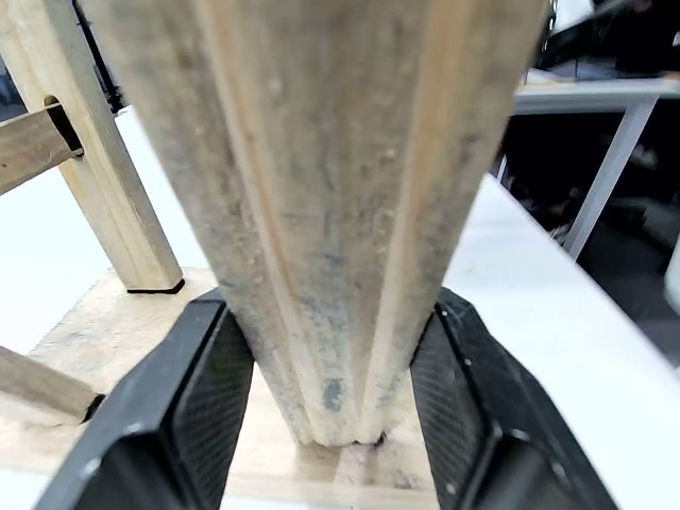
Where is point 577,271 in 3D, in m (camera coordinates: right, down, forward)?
(0.185, -0.001, 0.252)

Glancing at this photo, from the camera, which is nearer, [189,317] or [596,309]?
[189,317]

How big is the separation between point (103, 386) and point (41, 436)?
3.2 centimetres

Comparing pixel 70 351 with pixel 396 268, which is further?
pixel 70 351

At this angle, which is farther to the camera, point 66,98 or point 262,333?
point 66,98

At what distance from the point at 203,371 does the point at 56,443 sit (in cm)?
15.4

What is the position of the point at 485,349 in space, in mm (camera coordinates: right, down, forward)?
(27, 14, 61)

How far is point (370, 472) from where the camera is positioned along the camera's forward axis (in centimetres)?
12.2

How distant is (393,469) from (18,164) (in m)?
0.210

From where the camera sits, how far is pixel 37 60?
0.479 feet

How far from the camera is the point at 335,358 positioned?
0.075 m

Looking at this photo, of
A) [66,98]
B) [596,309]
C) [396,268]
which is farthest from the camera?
[596,309]

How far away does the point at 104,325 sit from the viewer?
214 mm

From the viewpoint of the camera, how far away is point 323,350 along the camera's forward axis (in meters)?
0.073

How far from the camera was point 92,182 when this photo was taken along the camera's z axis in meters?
0.185

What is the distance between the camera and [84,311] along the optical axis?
224 mm

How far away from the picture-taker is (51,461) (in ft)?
0.470

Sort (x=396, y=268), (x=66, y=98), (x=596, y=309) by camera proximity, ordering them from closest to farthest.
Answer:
1. (x=396, y=268)
2. (x=66, y=98)
3. (x=596, y=309)

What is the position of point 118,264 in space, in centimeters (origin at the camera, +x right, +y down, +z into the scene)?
(-15.0, -0.6, 21.7)

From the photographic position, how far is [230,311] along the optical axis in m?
0.070

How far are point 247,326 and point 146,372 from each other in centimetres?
2.0

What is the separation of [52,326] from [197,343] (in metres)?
0.227

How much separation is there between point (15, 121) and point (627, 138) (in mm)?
1221
